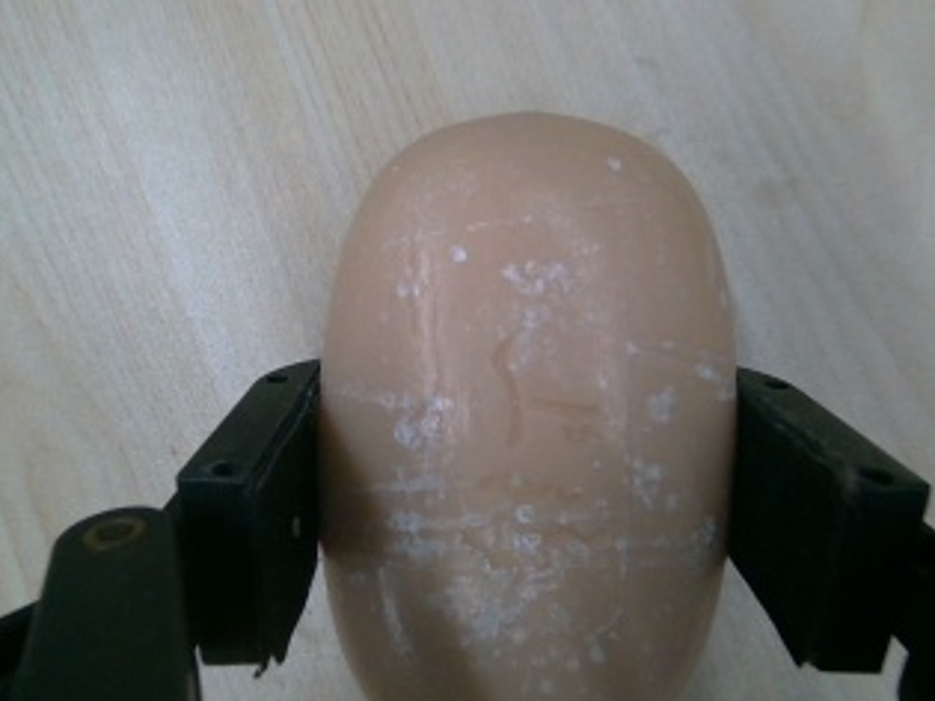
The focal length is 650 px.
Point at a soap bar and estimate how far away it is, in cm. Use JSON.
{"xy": [526, 411], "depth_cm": 7.2}
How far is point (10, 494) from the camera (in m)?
0.119
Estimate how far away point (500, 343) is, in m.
0.073
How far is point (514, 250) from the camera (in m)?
0.074
